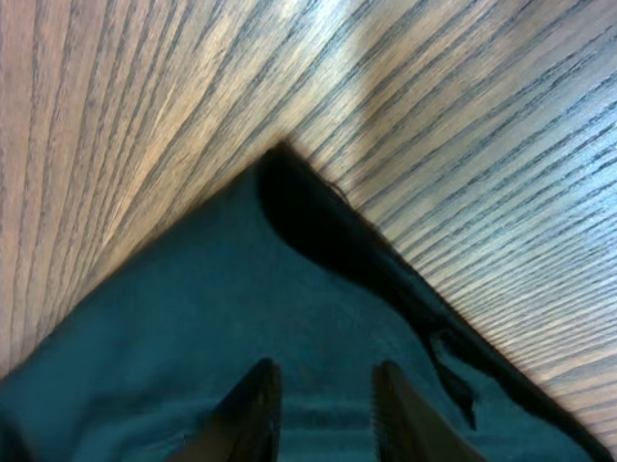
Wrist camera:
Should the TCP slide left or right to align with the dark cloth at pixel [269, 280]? left
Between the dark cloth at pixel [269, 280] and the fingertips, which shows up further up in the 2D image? the dark cloth at pixel [269, 280]
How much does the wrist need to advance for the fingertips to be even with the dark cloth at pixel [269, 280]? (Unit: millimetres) 69mm
